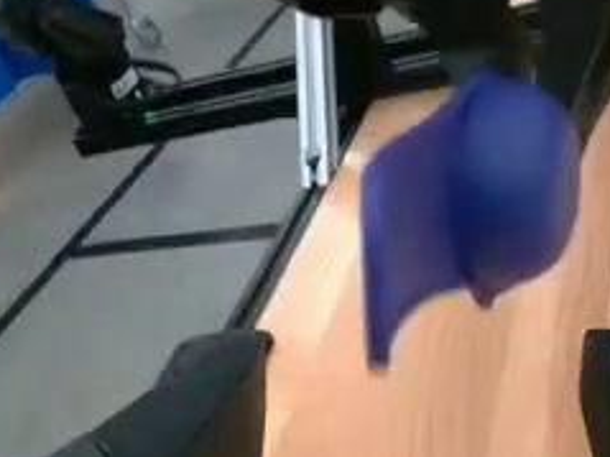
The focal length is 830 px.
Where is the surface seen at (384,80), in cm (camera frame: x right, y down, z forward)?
(5.7, -10.6, 58.9)

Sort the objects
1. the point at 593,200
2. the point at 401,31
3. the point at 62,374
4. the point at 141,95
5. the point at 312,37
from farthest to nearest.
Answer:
1. the point at 62,374
2. the point at 141,95
3. the point at 401,31
4. the point at 312,37
5. the point at 593,200

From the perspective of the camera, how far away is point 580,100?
21.6cm

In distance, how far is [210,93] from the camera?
0.694 meters

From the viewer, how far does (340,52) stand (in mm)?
568

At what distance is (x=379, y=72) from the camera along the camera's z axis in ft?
1.934

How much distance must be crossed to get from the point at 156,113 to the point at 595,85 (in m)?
0.523

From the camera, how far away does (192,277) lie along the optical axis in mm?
2107

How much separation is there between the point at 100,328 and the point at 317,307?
1.752 metres

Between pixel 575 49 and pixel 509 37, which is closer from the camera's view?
pixel 575 49

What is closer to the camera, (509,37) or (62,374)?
(509,37)

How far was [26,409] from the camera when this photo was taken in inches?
75.26

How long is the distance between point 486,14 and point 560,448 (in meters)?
0.162

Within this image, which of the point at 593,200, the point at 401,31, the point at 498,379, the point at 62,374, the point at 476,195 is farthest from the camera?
the point at 62,374

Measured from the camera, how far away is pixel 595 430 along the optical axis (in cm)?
10.0

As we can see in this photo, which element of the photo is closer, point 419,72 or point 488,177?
point 488,177

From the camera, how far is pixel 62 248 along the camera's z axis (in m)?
2.568

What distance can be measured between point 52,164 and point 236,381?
3279 mm

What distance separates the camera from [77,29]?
25.92 inches

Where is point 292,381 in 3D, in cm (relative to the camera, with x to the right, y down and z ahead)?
(-0.5, 7.1, 38.4)

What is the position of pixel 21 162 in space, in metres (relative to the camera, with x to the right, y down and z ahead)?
(-1.139, -0.269, 3.376)

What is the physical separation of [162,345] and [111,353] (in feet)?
0.459
